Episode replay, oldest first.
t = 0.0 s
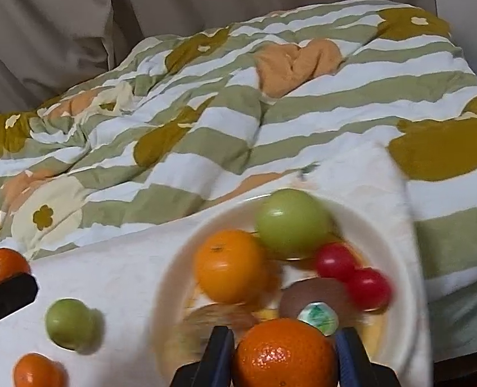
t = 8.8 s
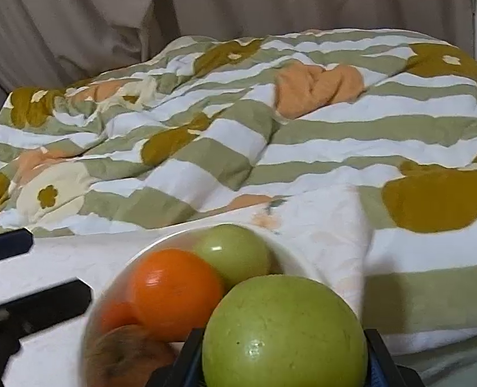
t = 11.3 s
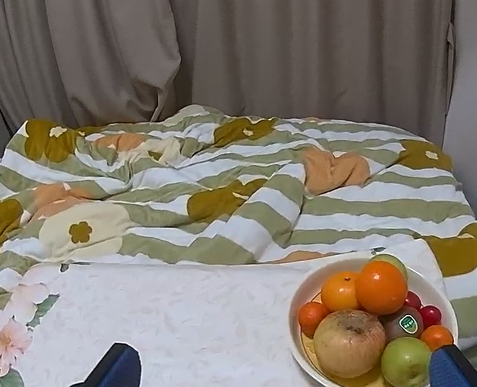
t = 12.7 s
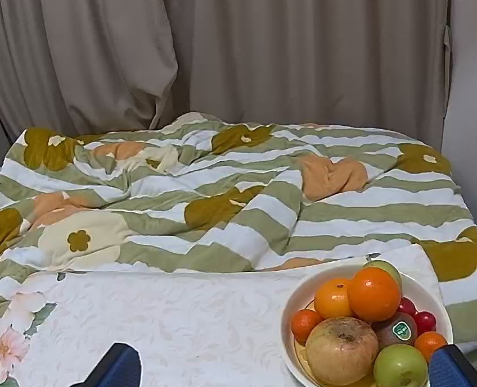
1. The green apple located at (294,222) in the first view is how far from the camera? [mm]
236 mm
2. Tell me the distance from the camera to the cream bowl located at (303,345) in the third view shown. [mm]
344 mm
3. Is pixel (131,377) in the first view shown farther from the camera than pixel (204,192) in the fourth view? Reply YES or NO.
NO
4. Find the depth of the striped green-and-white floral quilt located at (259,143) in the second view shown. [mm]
701 mm
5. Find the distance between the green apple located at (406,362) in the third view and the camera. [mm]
255 mm
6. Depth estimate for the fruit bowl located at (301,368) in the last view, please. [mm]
319 mm
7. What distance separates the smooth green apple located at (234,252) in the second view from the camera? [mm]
230 mm
